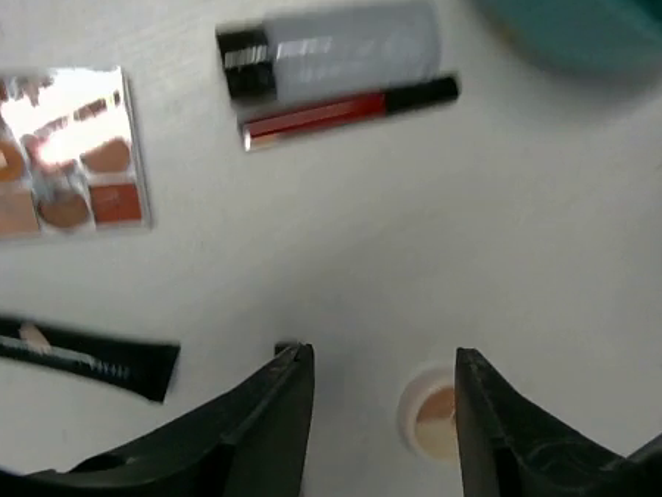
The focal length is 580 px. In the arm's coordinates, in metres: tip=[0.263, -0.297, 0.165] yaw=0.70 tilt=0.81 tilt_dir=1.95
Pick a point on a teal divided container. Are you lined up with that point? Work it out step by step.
Teal divided container: pixel (593, 2)
Spot straight below the gripper: (304, 293)
Gap right in the image ≈ 0.090 m
Gap up in the image ≈ 0.112 m
Image right, in the arm's axes = (cos(yaw), sin(yaw)) = (cos(0.70), sin(0.70)) = (0.765, 0.644)
Image up, in the arm's axes = (-sin(yaw), cos(yaw)) = (-0.644, 0.765)
Move = gap right * image right + gap up * image up = 0.090 * (0.765, 0.644) + 0.112 * (-0.644, 0.765) = (-0.003, 0.144) m
Target = tip + move = (0.263, -0.297) + (-0.003, 0.144) = (0.260, -0.153) m
Length of the move = sqrt((-0.003)^2 + 0.144^2) = 0.144 m
Lined up (within 0.02 m)? 0.144 >= 0.02, so no
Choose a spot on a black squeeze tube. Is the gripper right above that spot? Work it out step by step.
Black squeeze tube: pixel (139, 368)
Spot straight below the gripper: (304, 293)
Gap right in the image ≈ -0.075 m
Gap up in the image ≈ -0.030 m
Image right, in the arm's axes = (cos(yaw), sin(yaw)) = (cos(0.70), sin(0.70)) = (0.765, 0.644)
Image up, in the arm's axes = (-sin(yaw), cos(yaw)) = (-0.644, 0.765)
Move = gap right * image right + gap up * image up = -0.075 * (0.765, 0.644) + (-0.030) * (-0.644, 0.765) = (-0.038, -0.071) m
Target = tip + move = (0.263, -0.297) + (-0.038, -0.071) = (0.225, -0.368) m
Length of the move = sqrt((-0.038)^2 + (-0.071)^2) = 0.081 m
Lined up (within 0.02 m)? 0.081 >= 0.02, so no
